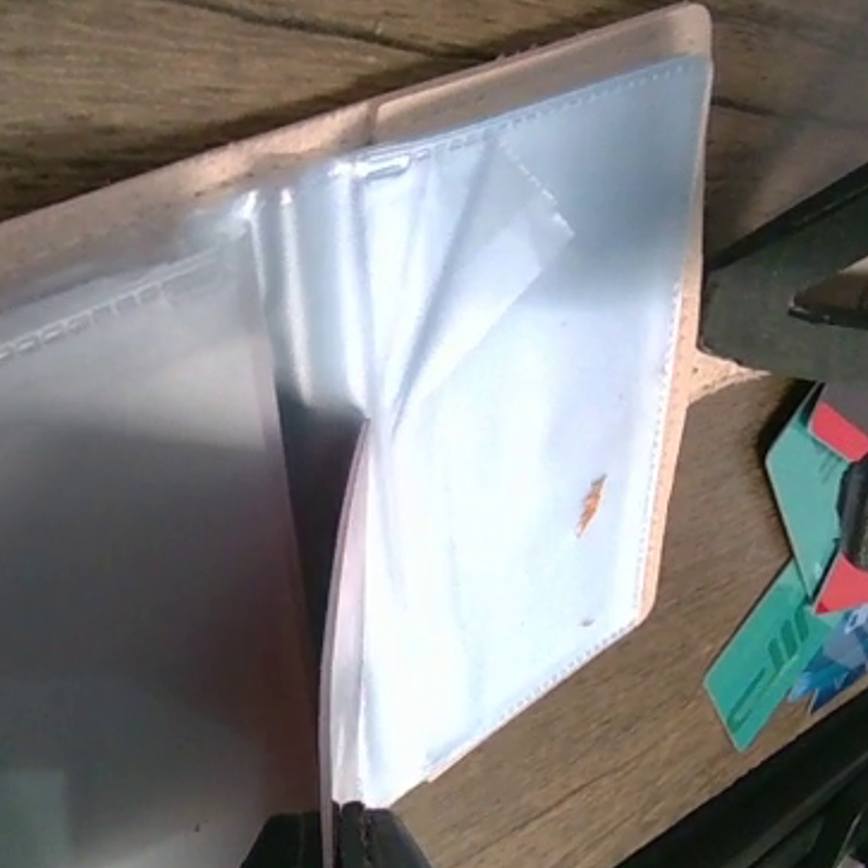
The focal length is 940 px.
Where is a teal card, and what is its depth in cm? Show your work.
Position in the image: (778, 642)
Edge pixels: (721, 718), (808, 600)
Apparent size = sqrt((808 - 721)**2 + (718 - 600)**2) = 147 px
Real size ~ 3.9 cm
Distance from the camera = focal length * real size / apparent size = 940 * 3.9 / 147 = 24.9 cm
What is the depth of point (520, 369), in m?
0.122
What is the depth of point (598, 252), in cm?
12.3
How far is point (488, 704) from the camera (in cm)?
15.2
